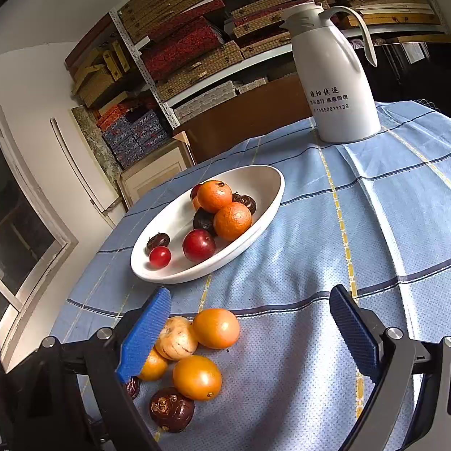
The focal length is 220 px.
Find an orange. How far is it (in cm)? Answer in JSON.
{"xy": [196, 375], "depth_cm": 13.0}
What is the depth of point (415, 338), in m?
0.10
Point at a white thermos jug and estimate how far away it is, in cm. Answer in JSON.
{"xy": [336, 88], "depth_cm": 31.9}
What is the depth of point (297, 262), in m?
0.21
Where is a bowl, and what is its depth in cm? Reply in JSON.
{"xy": [262, 182], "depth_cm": 34.5}
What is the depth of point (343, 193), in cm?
26.6
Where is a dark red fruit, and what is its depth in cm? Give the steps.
Pixel: (198, 241)
Opposite edges: (183, 252), (212, 238)
Apparent size = √((212 − 183)² + (252 − 238)²) = 32 px
Actual size ≈ 3.8 cm
Distance from the camera = focal length × actual size ÷ apparent size = 220 × 3.8 ÷ 32 = 26.1 cm
